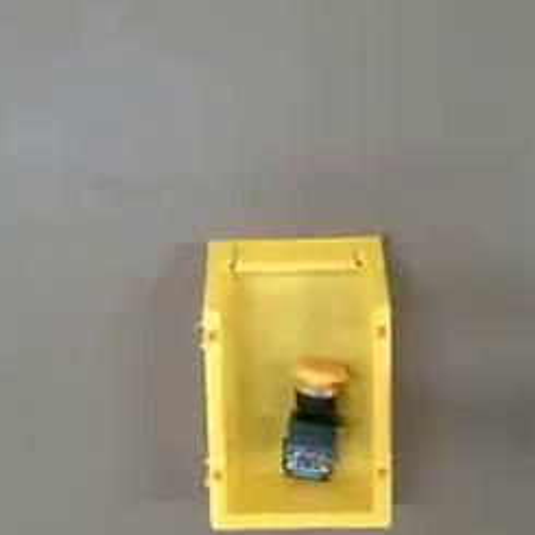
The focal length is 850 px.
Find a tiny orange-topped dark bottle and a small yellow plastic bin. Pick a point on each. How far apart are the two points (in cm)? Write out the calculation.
Tiny orange-topped dark bottle: at (311, 420), depth ≈ 58.3 cm
Small yellow plastic bin: at (300, 507), depth ≈ 55.5 cm
Difference in the image plane ≈ 5.4 cm
Depth difference = 58.3 - 55.5 = 2.8 cm
Straight-line distance = sqrt(difference in the image plane^2 + depth difference^2) = sqrt(5.4^2 + 2.8^2) = 6.1 cm
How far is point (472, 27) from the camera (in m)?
0.571
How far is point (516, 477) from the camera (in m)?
0.609
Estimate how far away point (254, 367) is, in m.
0.600
